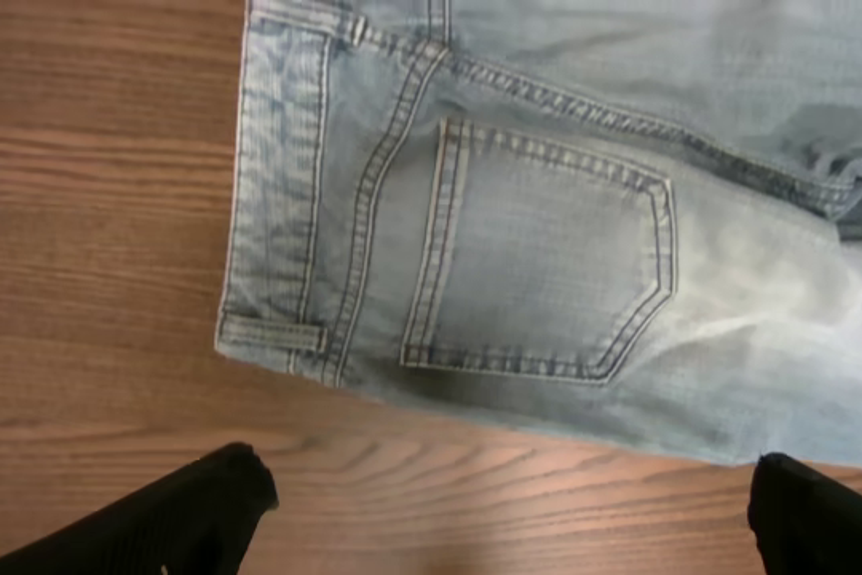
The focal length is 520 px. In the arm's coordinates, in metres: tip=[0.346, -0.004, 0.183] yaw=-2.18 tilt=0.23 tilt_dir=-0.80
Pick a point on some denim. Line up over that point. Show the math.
Denim: at (578, 240)
Where the gripper would land: (491, 273)
Offset right in the picture ≈ 0.044 m
Offset up in the picture ≈ 0.017 m
Picture right, in the arm's axes = (cos(yaw), sin(yaw)) = (cos(-2.18), sin(-2.18)) = (-0.572, -0.820)
Picture up, in the arm's axes = (-sin(yaw), cos(yaw)) = (0.820, -0.572)
Move = offset right * picture right + offset up * picture up = 0.044 * (-0.572, -0.820) + 0.017 * (0.820, -0.572) = (-0.011, -0.046) m
New position = tip + move = (0.346, -0.004) + (-0.011, -0.046) = (0.335, -0.050) m
Distance to move = sqrt((-0.011)^2 + (-0.046)^2) = 0.047 m
Lined up before moving (within 0.02 m)? 0.047 >= 0.02, so no
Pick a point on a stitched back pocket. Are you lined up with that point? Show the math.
Stitched back pocket: at (546, 278)
Where the gripper would land: (491, 273)
Offset right in the picture ≈ 0.028 m
Offset up in the picture ≈ -0.002 m
Picture right, in the arm's axes = (cos(yaw), sin(yaw)) = (cos(-2.18), sin(-2.18)) = (-0.572, -0.820)
Picture up, in the arm's axes = (-sin(yaw), cos(yaw)) = (0.820, -0.572)
Move = offset right * picture right + offset up * picture up = 0.028 * (-0.572, -0.820) + (-0.002) * (0.820, -0.572) = (-0.018, -0.022) m
New position = tip + move = (0.346, -0.004) + (-0.018, -0.022) = (0.328, -0.026) m
Distance to move = sqrt((-0.018)^2 + (-0.022)^2) = 0.028 m
Lined up (within 0.02 m)? 0.028 >= 0.02, so no
